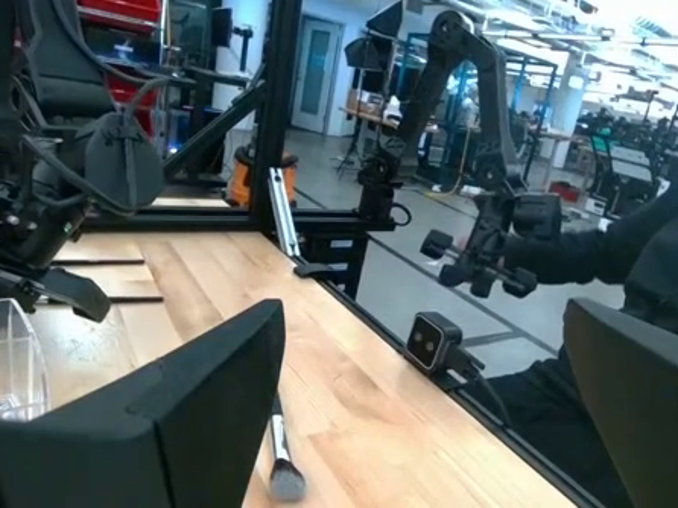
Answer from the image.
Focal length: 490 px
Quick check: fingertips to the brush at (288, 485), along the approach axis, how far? Approx. 15.0 cm.
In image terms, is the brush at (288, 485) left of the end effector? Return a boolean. True
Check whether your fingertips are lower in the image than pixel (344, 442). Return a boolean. False.
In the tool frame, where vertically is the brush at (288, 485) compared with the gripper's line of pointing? Down by 20.6 cm.
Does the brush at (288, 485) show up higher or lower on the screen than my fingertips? Lower.
